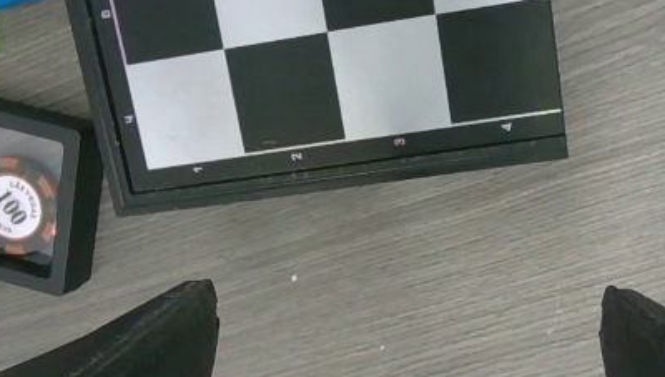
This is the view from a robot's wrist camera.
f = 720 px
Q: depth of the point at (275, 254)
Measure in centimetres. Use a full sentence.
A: From the lens, the point at (275, 254) is about 29.7 cm away.
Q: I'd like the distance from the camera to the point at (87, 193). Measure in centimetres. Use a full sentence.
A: The camera sees the point at (87, 193) at a depth of 30.0 cm.
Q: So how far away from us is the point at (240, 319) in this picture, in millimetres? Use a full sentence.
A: The depth of the point at (240, 319) is 307 mm.
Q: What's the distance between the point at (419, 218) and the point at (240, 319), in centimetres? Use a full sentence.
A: The straight-line distance between the point at (419, 218) and the point at (240, 319) is 8.9 cm.
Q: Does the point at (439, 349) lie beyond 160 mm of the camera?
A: yes
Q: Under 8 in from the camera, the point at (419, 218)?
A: no
